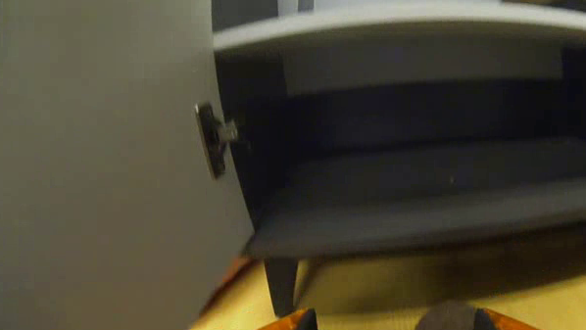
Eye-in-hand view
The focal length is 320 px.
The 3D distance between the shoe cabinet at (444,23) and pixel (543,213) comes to 20.3 centimeters.
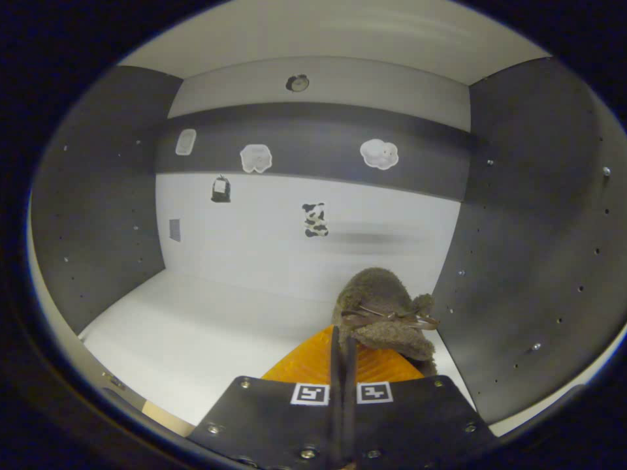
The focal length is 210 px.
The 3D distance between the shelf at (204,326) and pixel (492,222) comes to 37.8 centimeters.
